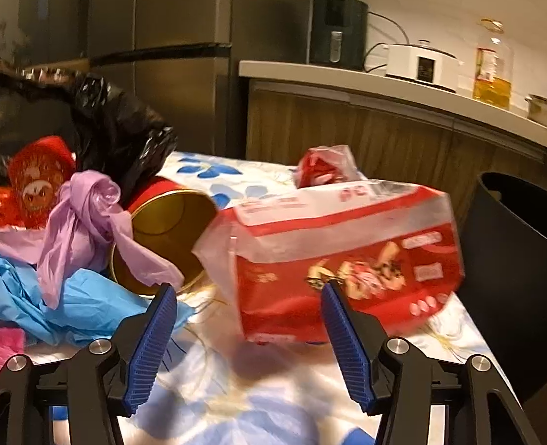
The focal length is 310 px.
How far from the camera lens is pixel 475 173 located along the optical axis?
2.170 feet

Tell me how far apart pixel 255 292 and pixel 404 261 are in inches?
3.53

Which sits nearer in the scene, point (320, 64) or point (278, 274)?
point (278, 274)

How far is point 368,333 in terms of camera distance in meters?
0.087

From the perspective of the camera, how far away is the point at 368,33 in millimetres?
1068

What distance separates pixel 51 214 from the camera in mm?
131

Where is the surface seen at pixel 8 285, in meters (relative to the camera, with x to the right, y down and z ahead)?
(-0.147, 0.037, 0.117)

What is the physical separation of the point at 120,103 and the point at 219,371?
0.167 meters

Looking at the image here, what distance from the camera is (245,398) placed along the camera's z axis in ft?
0.435

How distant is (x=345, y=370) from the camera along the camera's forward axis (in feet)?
0.287

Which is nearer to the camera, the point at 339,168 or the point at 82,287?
the point at 82,287

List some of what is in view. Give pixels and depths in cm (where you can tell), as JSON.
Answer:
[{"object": "black bin", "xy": [541, 275]}, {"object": "gold-lined can", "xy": [164, 240]}, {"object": "black bag", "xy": [95, 121], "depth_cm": 15.8}, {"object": "blue bag", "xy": [92, 304], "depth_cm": 12.1}, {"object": "lilac bag", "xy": [80, 221], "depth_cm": 13.8}]

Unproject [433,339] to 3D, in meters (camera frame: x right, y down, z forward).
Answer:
(0.112, 0.081, 0.177)

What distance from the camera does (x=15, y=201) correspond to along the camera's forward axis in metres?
0.165

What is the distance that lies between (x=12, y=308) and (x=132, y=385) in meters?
0.116

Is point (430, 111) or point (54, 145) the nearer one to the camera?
point (54, 145)

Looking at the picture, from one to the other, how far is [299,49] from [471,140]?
0.824 m

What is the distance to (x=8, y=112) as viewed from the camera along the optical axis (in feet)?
2.557
